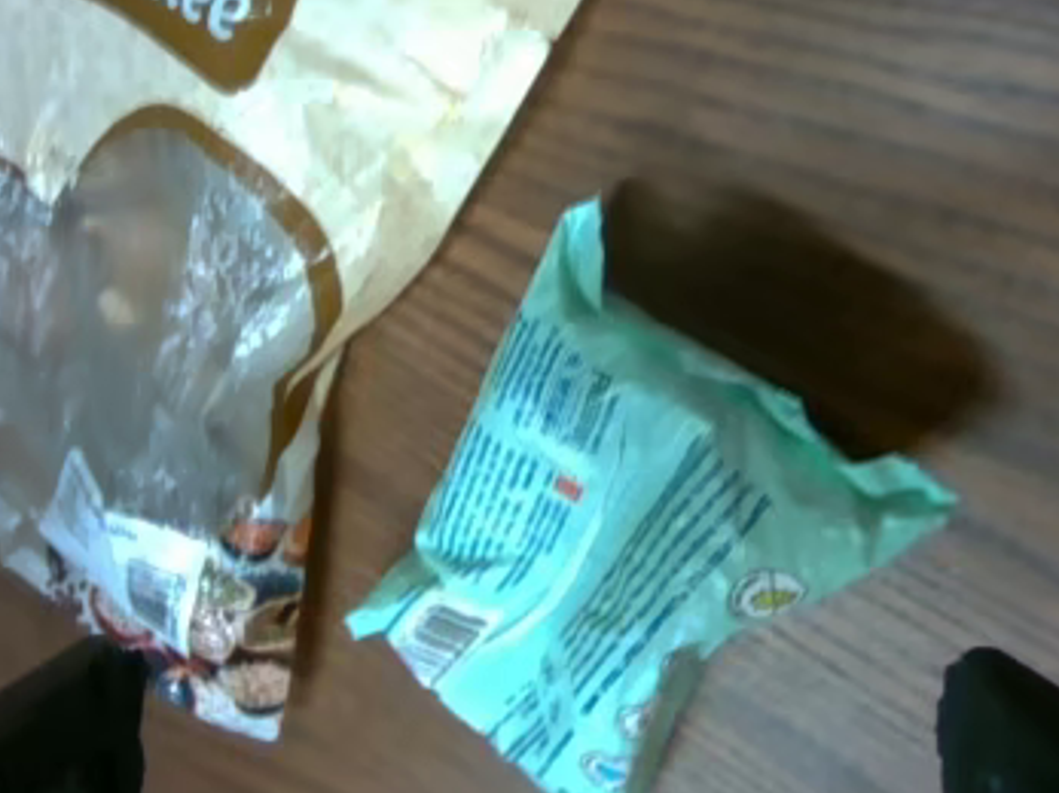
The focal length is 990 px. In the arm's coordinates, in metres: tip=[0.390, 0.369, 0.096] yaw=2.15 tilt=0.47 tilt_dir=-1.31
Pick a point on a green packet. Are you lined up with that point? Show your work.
Green packet: pixel (648, 516)
Where the gripper would land: (768, 439)
Error right in the picture ≈ -0.019 m
Error up in the picture ≈ -0.018 m
Picture right, in the arm's axes = (cos(yaw), sin(yaw)) = (cos(2.15), sin(2.15)) = (-0.547, 0.837)
Picture up, in the arm's axes = (-sin(yaw), cos(yaw)) = (-0.837, -0.547)
Move = error right × picture right + error up × picture up = -0.019 × (-0.547, 0.837) + (-0.018) × (-0.837, -0.547) = (0.025, -0.006) m
Target = tip + move = (0.390, 0.369) + (0.025, -0.006) = (0.415, 0.363) m
Distance to move = √(0.025² + (-0.006)²) = 0.026 m
Lined up (within 0.02 m)? 0.026 ≥ 0.02, so no
